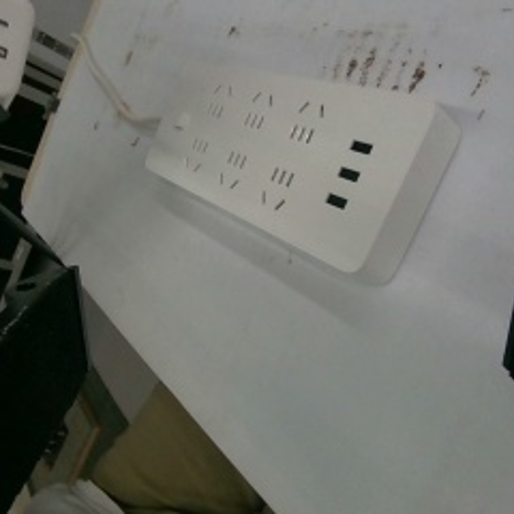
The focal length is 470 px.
distance camera the white power strip at pixel x=313, y=155
Options: 17.5 inches | 32.1 inches | 59.0 inches | 9.5 inches

9.5 inches

Determine whether the white power strip at pixel x=313, y=155 is narrower than 6 inches.
Options: Yes | No

Yes

